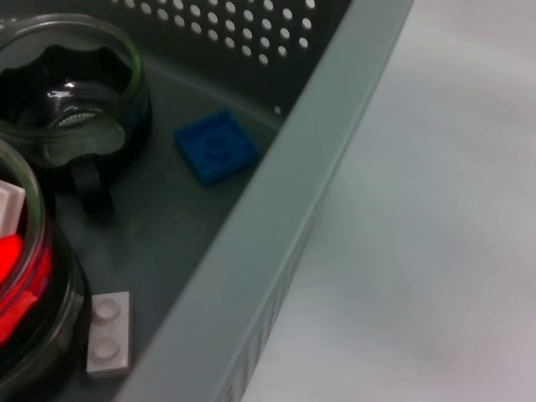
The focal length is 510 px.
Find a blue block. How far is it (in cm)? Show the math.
Location: (216, 146)
Edges: (186, 161), (247, 134)
Size in pixels = sqrt((247 - 186)^2 + (161 - 134)^2) = 67 px
Physical size: about 3.4 cm
Distance = focal length * physical size / size in pixels = 510 * 3.4 / 67 = 25.9 cm
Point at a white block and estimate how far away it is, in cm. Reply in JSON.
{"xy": [109, 342], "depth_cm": 20.2}
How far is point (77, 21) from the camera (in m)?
0.243
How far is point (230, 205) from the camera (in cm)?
25.0
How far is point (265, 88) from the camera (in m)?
0.268
